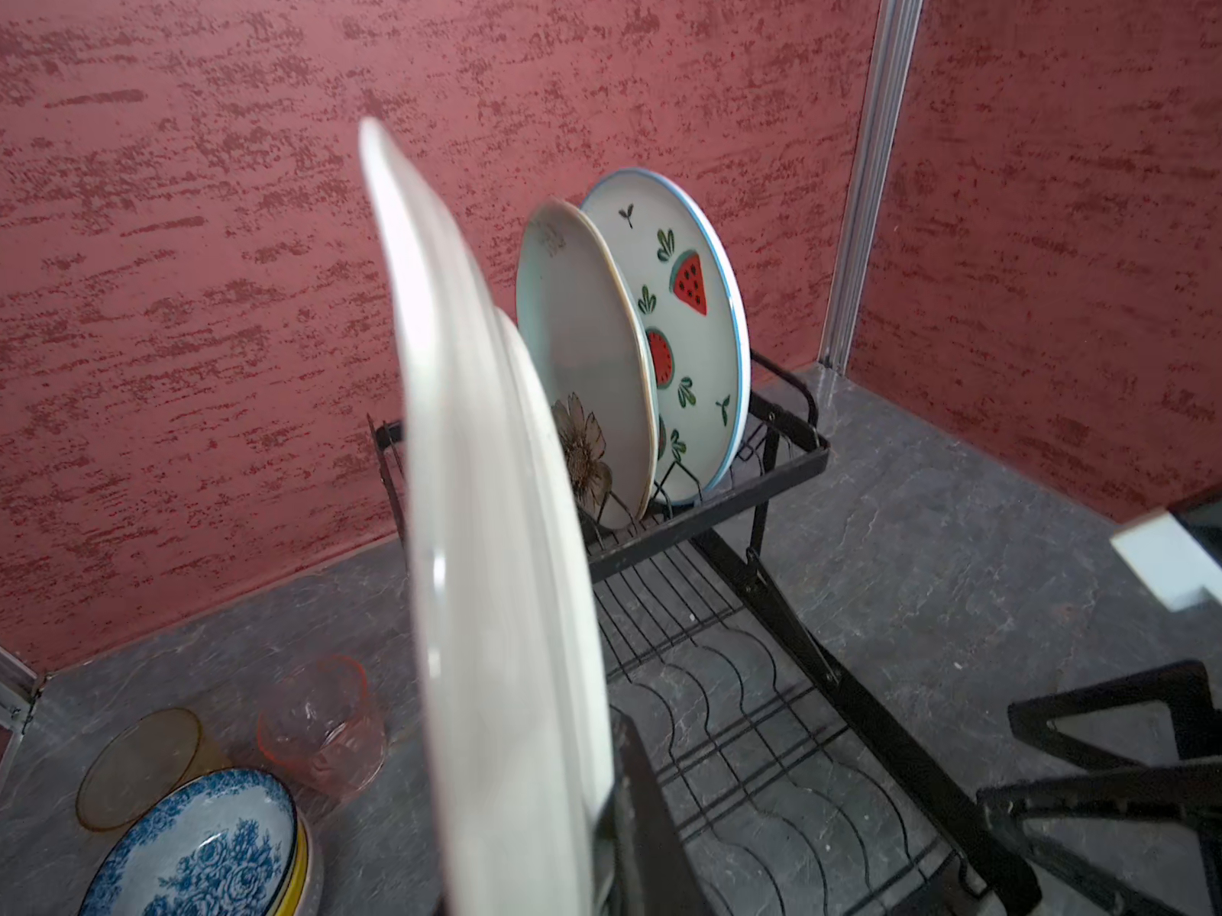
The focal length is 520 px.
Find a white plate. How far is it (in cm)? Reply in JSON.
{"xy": [654, 227], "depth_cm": 31.3}
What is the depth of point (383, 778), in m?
0.45
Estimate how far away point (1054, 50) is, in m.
0.53
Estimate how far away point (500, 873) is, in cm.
6.0
